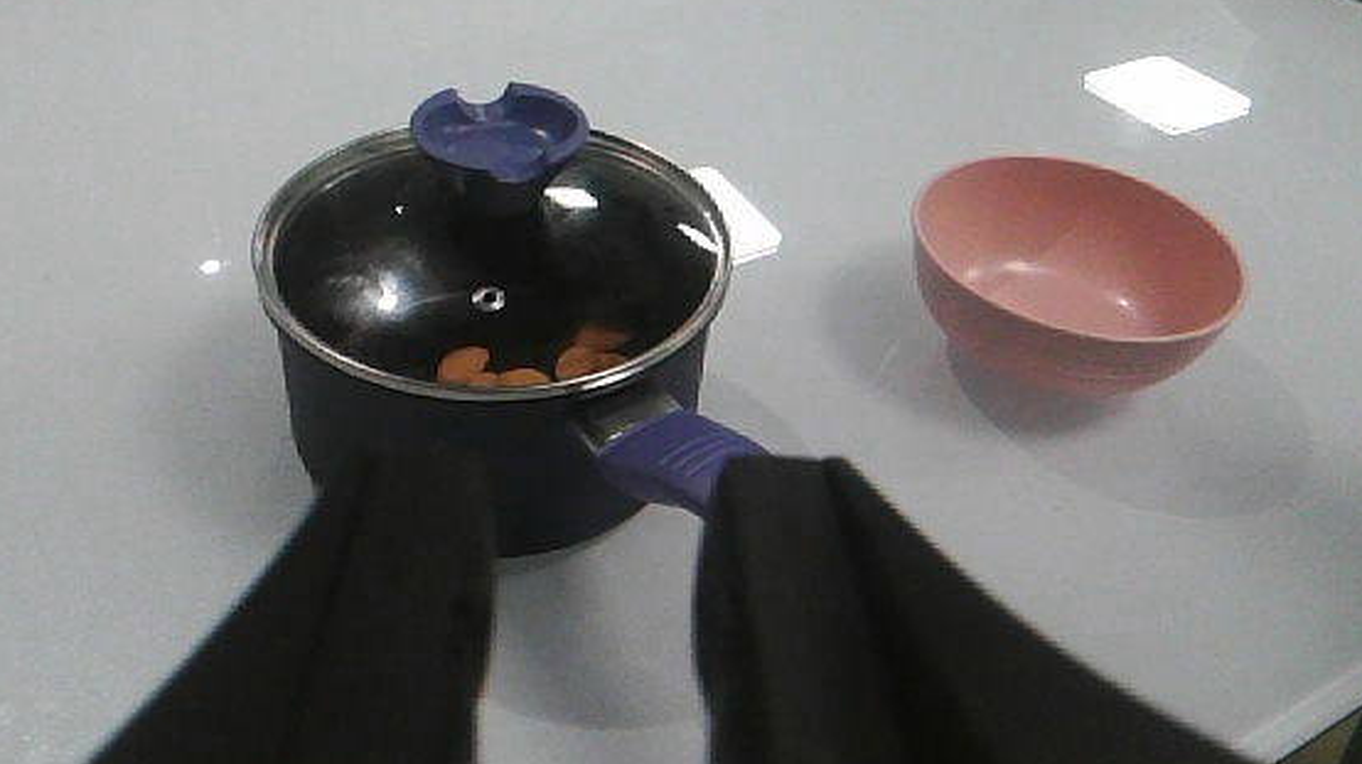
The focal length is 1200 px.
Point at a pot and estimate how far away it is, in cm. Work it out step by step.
Location: (492, 276)
Edge pixels: (453, 92), (561, 546)
Size in the image = √((561 - 453)² + (546 - 92)²) = 467 px
True size ≈ 16.3 cm
Distance from the camera = focal length × true size / size in the image = 1200 × 16.3 / 467 = 41.9 cm
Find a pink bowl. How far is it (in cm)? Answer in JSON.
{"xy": [1078, 281], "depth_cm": 55.4}
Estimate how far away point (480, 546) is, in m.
0.10
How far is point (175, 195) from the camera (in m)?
0.61
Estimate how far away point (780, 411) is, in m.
0.50
